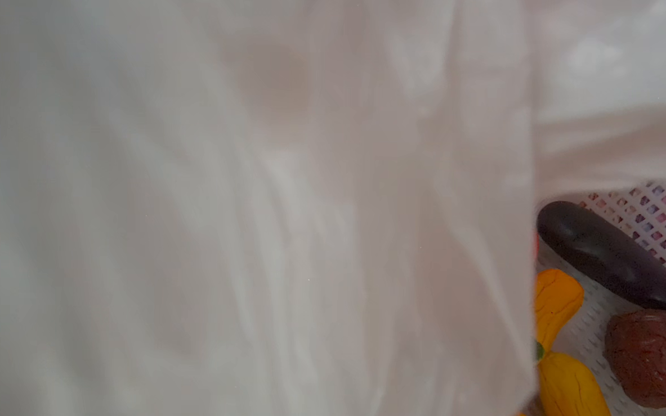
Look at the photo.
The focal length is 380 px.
Operator: Which is more close to camera, the surface at (x=606, y=258) or the surface at (x=639, y=399)?
Robot: the surface at (x=639, y=399)
Operator: Measure the surface at (x=648, y=235) to the surface at (x=639, y=399), straight line.
Robot: approx. 0.150 meters
Operator: depth of the surface at (x=574, y=243)
Robot: approx. 0.351 meters
Operator: Give the depth of the surface at (x=648, y=235) relative to the camera.
Robot: approx. 0.361 meters
